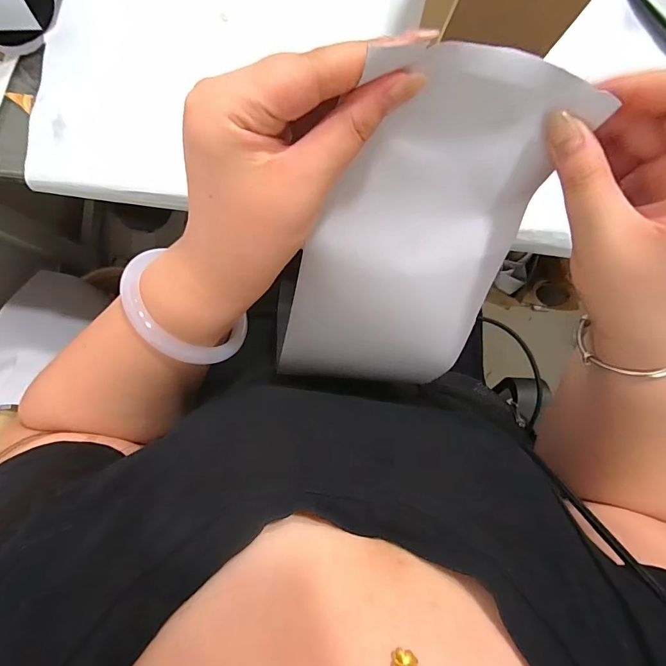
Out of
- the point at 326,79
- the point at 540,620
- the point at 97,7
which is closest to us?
the point at 326,79

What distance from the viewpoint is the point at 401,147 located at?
0.197m

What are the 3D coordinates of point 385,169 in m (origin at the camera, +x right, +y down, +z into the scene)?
(0.028, -0.086, 0.205)

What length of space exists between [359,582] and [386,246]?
7.02 inches

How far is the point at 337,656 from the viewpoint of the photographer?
16.2cm

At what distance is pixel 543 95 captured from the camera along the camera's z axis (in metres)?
0.182

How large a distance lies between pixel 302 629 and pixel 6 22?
1.859ft

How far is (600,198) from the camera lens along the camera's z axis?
18.5 centimetres

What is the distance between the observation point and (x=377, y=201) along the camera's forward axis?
0.708 ft

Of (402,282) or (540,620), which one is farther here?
(402,282)

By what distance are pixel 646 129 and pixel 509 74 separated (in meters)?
0.073

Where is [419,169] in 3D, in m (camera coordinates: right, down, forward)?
(0.045, -0.086, 0.206)

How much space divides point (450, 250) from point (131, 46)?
17.31 inches

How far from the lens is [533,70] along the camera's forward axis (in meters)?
0.173

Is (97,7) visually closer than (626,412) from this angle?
No

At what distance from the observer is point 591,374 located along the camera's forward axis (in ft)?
0.874

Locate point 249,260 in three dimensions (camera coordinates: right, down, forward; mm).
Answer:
(-40, -35, 188)

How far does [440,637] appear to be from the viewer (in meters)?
0.176

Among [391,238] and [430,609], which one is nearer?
[430,609]

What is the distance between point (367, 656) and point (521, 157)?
0.812 feet

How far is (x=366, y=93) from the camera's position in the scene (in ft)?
0.536

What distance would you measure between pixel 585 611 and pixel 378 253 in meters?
0.210

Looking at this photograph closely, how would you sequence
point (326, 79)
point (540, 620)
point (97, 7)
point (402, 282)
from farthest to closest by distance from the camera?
point (97, 7), point (402, 282), point (540, 620), point (326, 79)
